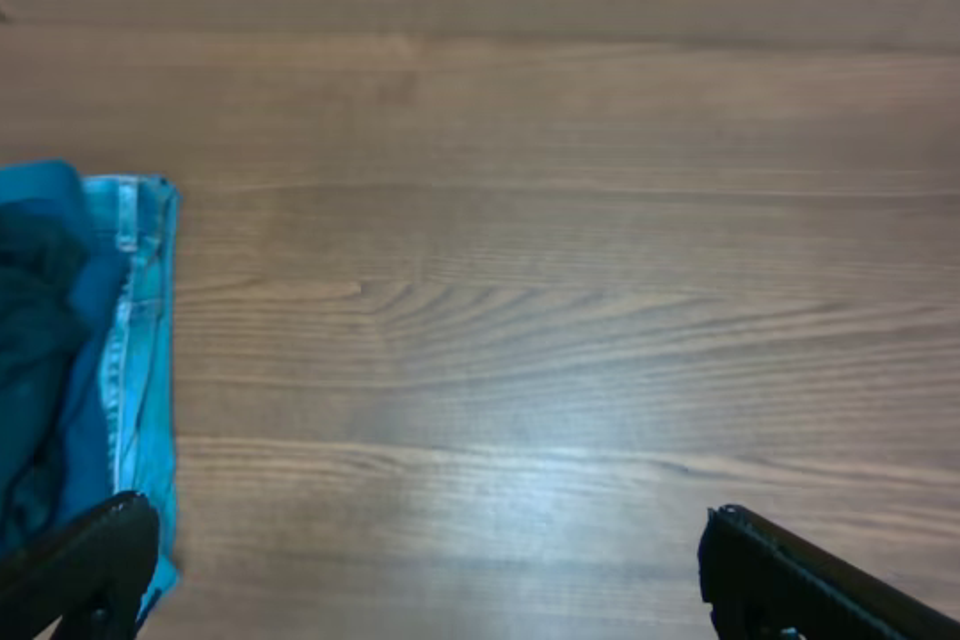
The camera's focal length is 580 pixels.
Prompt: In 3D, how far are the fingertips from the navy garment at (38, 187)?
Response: 39.2 cm.

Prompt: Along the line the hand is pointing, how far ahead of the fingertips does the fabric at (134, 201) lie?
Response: 32.0 cm.

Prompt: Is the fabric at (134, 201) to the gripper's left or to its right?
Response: Left.

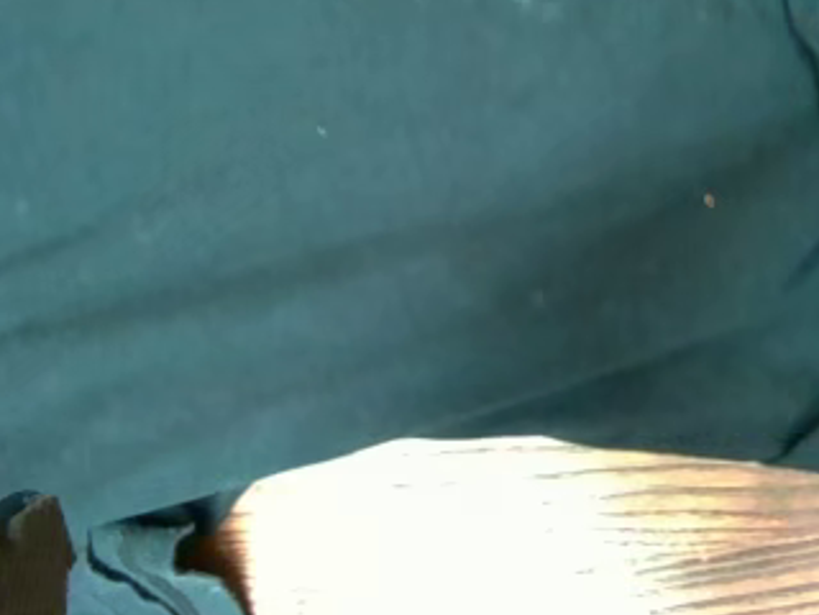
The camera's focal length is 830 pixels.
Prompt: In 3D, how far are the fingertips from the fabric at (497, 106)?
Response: 16.4 cm.

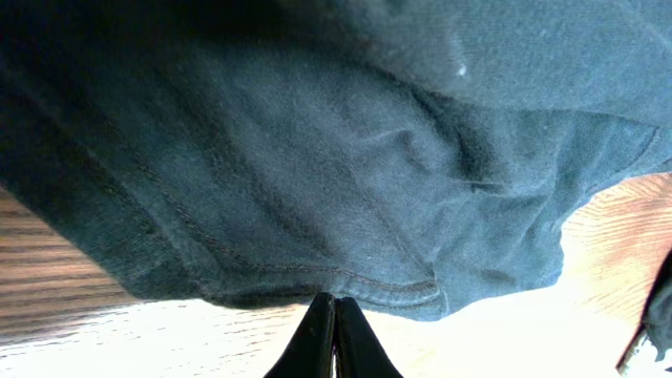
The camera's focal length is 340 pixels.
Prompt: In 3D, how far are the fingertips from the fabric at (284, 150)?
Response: 4.6 cm.

